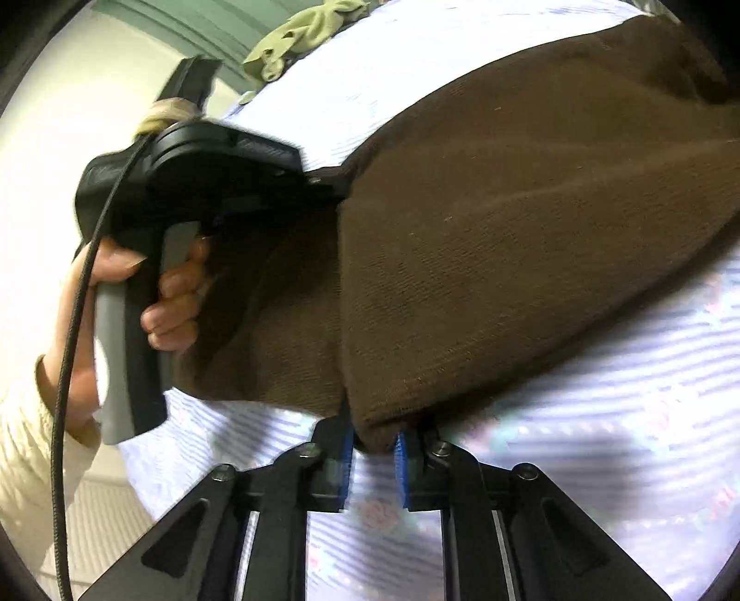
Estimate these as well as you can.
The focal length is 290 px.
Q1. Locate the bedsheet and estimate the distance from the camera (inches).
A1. column 601, row 438, 3 inches

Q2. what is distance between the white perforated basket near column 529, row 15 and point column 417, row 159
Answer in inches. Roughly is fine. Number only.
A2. Not visible

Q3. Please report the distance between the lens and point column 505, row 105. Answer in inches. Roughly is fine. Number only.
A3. 4

